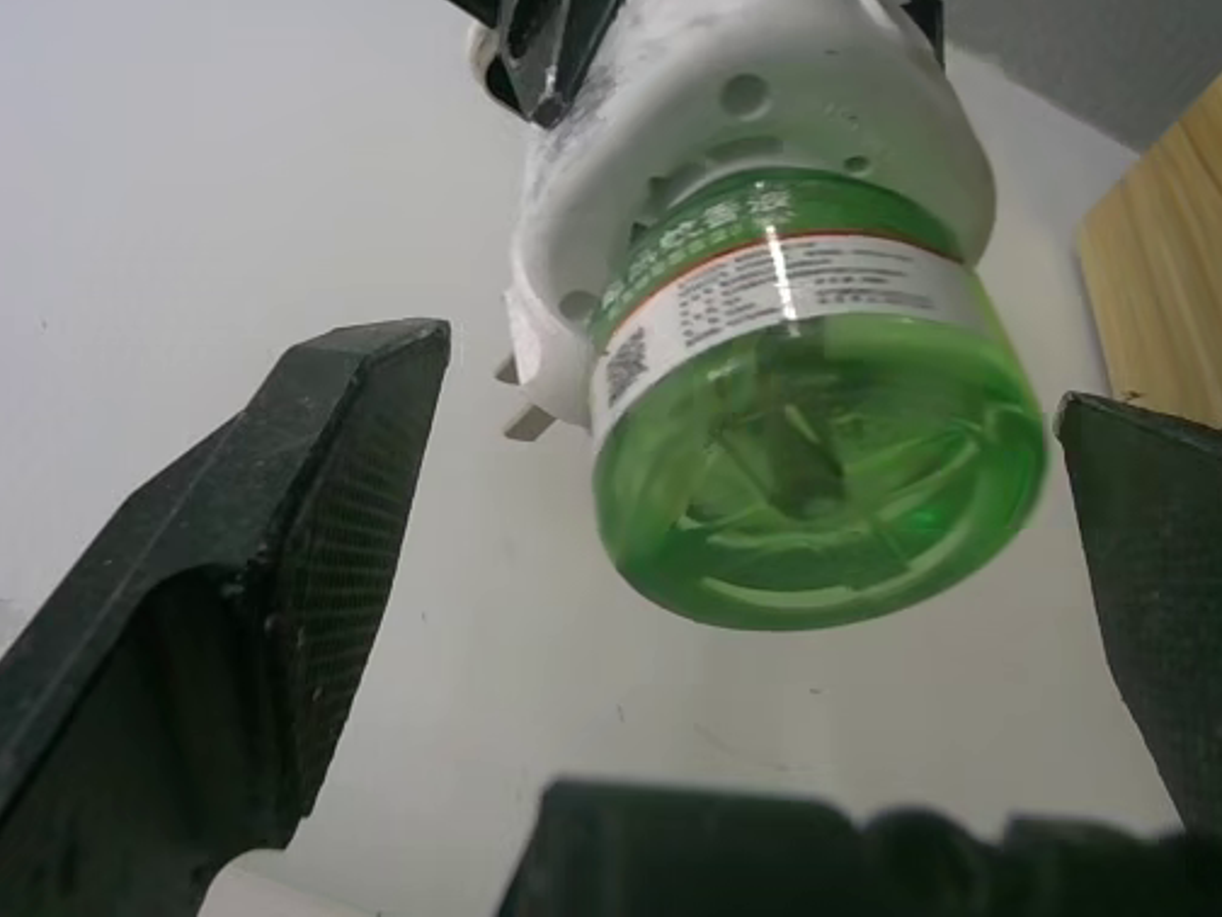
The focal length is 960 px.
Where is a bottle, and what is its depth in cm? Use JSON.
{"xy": [842, 394], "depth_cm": 9.3}
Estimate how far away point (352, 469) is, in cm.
7.3
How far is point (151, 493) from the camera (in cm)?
6.6
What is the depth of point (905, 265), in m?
0.097
